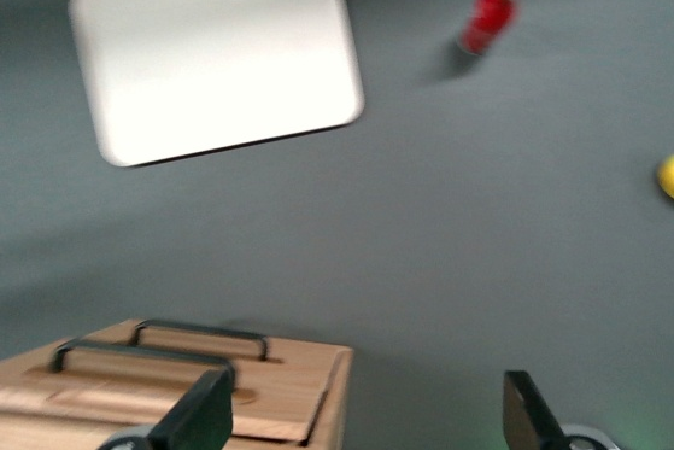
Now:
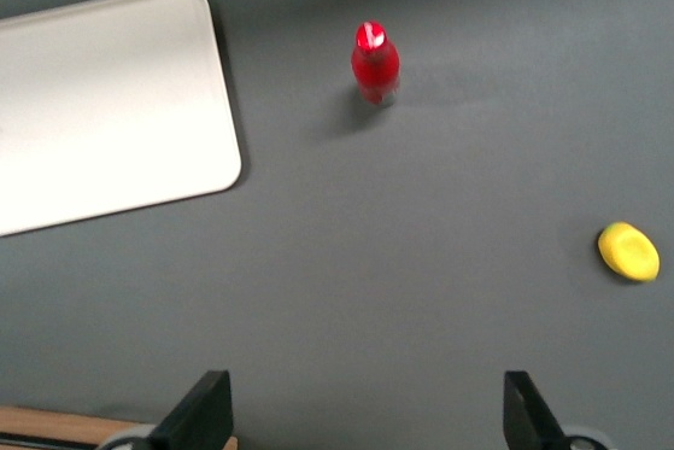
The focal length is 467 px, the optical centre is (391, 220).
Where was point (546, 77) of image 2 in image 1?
[618, 34]
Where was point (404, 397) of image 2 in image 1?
[496, 309]
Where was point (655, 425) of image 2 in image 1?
out of view
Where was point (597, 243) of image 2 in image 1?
[660, 173]
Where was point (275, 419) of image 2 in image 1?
[383, 329]
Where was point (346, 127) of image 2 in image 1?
[448, 73]
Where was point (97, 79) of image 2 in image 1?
[229, 26]
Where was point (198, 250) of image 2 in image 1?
[317, 179]
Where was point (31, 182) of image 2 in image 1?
[168, 117]
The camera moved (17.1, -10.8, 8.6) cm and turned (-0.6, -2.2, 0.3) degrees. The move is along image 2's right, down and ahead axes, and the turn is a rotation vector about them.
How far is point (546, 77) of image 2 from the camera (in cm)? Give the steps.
Same point in image 1: (618, 34)
Lens distortion: small
Without the rotation = (618, 34) rotated by (0.6, 2.2, -0.3) degrees = (641, 23)
Shift in x = 641 - 546 = 95 px
Pixels from centre = 641 - 391 = 250 px
Depth = (focal length * move right - pixels from centre * move ahead) / shift = (467 * 17.1 - 250 * 8.6) / 95 = (7985.7 - 2150) / 95 = 5835.7 / 95 = 61.4 cm
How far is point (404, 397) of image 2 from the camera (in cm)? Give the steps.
Same point in image 1: (496, 309)
Lens distortion: small
Without the rotation = (496, 309) rotated by (0.6, 2.2, -0.3) degrees = (515, 304)
Shift in x = 515 - 404 = 111 px
Pixels from centre = 515 - 391 = 124 px
Depth = (focal length * move right - pixels from centre * move ahead) / shift = (467 * 17.1 - 124 * 8.6) / 111 = (7985.7 - 1066.4) / 111 = 6919.3 / 111 = 62.3 cm
